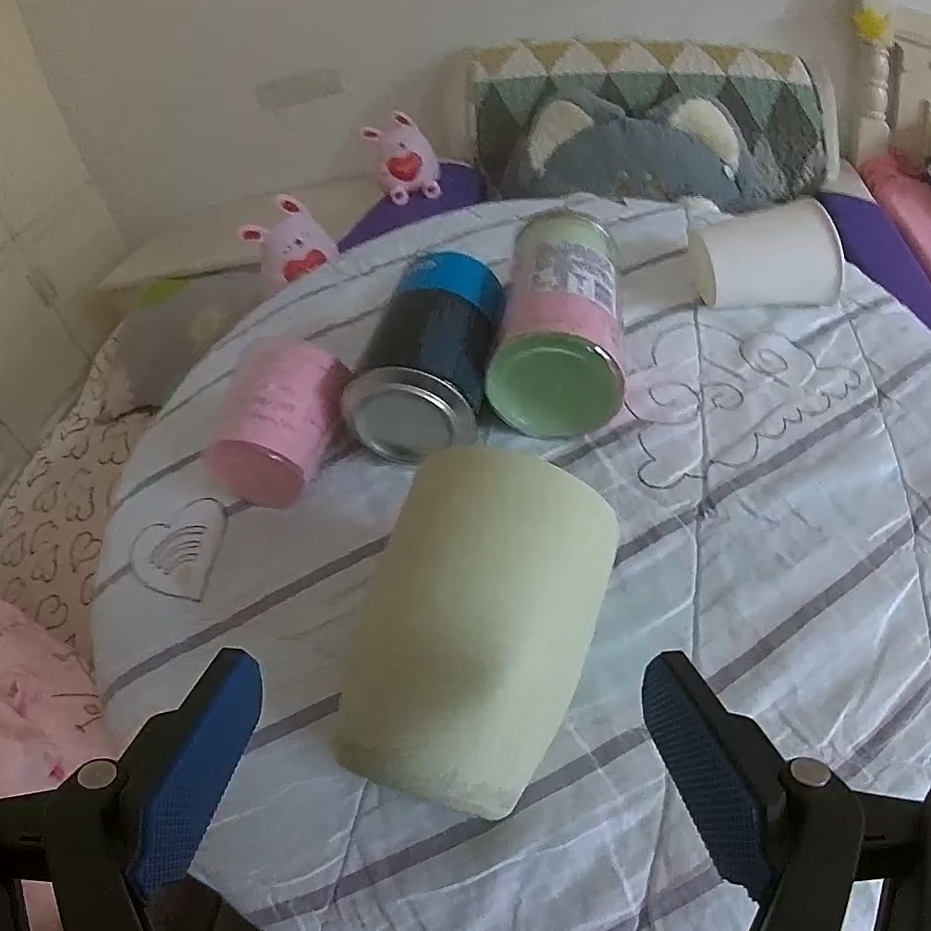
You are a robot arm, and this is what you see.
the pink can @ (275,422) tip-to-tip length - 8.7 cm
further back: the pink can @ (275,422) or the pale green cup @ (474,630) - The pink can
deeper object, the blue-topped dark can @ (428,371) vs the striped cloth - The blue-topped dark can
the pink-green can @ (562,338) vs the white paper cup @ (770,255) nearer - The pink-green can
